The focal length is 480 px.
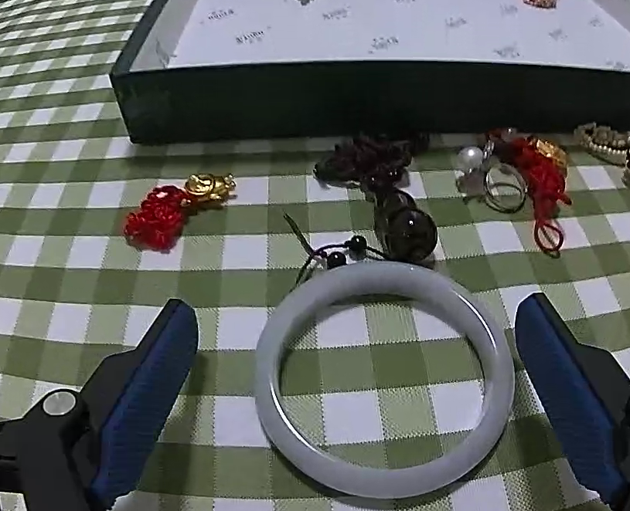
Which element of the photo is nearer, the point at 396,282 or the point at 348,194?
the point at 396,282

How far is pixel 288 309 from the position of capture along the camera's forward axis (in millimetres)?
134

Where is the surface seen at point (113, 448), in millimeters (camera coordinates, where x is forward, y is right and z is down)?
(72, -35, 34)

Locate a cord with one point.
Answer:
[406,231]

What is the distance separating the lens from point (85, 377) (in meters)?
0.126

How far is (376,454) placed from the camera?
11.4 cm

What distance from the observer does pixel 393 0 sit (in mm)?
283

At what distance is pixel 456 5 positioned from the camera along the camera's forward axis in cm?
28.2

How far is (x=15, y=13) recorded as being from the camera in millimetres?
312

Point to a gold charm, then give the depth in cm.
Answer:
(209, 188), 16.7 cm

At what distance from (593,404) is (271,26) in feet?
0.841

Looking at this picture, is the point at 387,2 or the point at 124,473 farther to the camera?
the point at 387,2

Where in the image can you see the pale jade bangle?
(383, 380)

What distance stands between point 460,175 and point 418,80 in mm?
40

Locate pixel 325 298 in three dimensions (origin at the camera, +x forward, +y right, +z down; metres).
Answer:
(0.138, 0.003, 0.013)

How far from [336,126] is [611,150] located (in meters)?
0.125

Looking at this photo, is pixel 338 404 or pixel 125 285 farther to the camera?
pixel 125 285

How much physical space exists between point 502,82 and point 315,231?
0.314 ft

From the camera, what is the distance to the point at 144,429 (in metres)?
0.086

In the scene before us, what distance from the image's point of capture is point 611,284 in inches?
5.59
